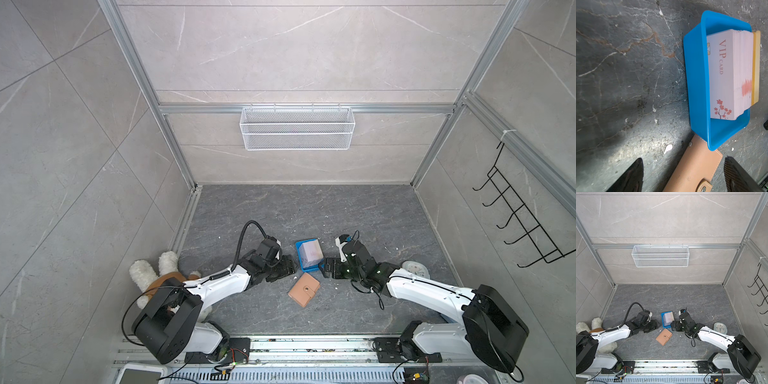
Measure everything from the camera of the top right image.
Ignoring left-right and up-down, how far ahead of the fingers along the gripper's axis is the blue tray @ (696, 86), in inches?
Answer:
2.2 in
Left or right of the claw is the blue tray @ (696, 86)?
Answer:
right
